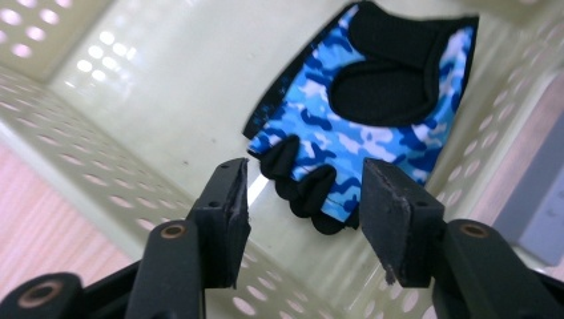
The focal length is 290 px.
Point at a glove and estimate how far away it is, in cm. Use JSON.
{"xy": [361, 101], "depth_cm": 15.2}
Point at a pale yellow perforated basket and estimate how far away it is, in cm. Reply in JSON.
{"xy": [136, 76], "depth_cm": 20.2}
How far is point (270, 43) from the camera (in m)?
0.191
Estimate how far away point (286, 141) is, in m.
0.149
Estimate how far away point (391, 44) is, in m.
0.149
